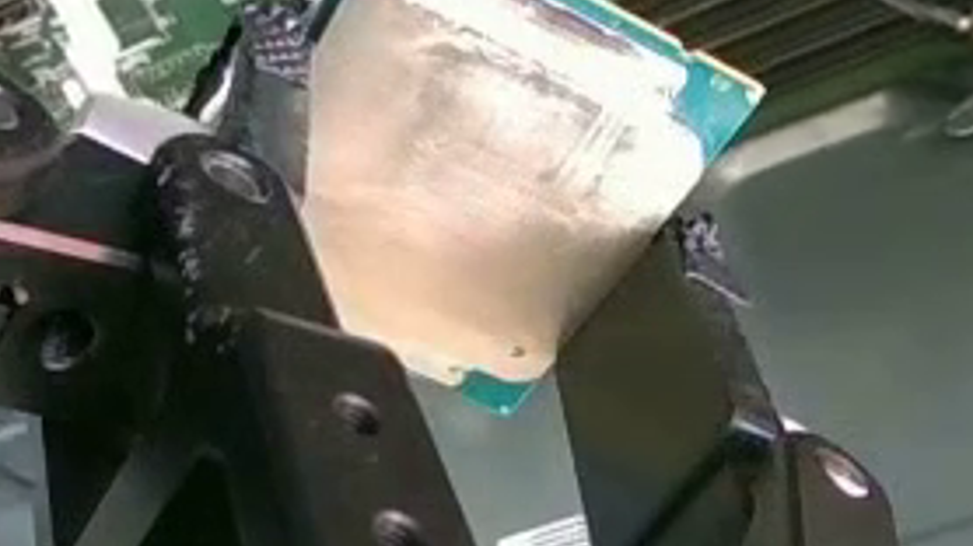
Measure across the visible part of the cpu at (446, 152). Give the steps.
True span ~ 4.0 cm
Edges: (309, 80), (634, 252)
Apparent span = sqrt((634 - 309)**2 + (252 - 80)**2) = 368 px
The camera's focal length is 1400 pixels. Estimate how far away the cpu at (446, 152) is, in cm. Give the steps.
Distance = focal length * true span / apparent span = 1400 * 4.0 / 368 = 15.2 cm
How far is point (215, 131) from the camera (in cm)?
13.2
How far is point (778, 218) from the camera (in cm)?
31.4
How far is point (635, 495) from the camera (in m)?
0.13
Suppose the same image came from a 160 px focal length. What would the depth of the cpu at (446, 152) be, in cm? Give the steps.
Distance = focal length * true span / apparent span = 160 * 4.0 / 368 = 1.7 cm
